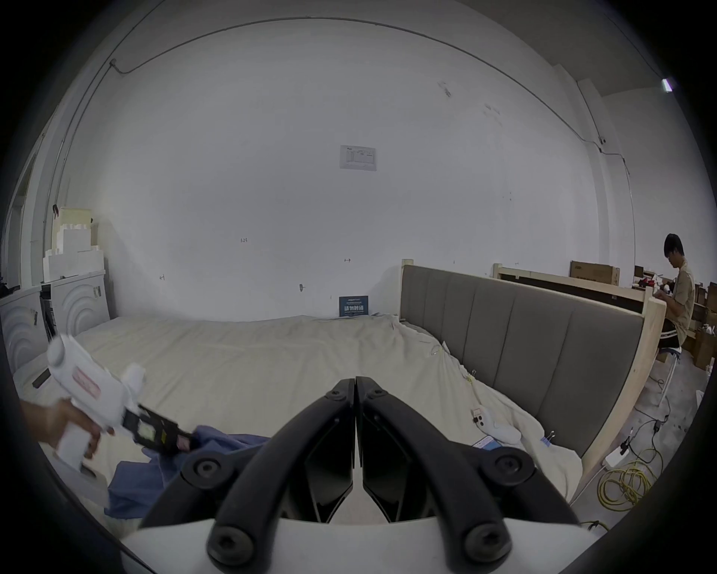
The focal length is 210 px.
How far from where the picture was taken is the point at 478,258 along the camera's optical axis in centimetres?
140.8

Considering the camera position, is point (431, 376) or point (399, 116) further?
point (399, 116)

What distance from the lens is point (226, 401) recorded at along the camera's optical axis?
0.436 m

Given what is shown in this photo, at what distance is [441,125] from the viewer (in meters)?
1.188

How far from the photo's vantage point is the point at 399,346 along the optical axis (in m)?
0.765

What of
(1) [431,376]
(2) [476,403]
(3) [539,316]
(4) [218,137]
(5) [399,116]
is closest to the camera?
(3) [539,316]

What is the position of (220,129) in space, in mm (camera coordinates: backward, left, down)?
(-920, 890, -1014)

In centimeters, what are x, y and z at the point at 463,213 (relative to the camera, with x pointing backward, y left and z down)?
(-132.4, -73.6, -52.4)

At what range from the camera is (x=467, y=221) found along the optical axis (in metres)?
1.340

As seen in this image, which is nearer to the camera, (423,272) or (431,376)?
(431,376)

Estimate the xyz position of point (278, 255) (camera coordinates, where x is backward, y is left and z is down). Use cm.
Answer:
(-114.8, 45.7, -18.3)

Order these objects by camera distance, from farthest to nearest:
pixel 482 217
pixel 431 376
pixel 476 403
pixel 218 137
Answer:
pixel 482 217 > pixel 218 137 > pixel 431 376 > pixel 476 403

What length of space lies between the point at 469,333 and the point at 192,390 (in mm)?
845

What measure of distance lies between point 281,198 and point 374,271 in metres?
0.699

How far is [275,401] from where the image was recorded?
0.466 meters

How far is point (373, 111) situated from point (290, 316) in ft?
4.732

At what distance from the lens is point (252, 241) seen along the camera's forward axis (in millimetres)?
1103

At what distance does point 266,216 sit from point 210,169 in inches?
20.38

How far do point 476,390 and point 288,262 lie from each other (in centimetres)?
108.1

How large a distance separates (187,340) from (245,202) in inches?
31.74

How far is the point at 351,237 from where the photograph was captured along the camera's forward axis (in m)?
1.214

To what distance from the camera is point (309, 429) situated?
0.061 m

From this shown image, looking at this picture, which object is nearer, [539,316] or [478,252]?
[539,316]
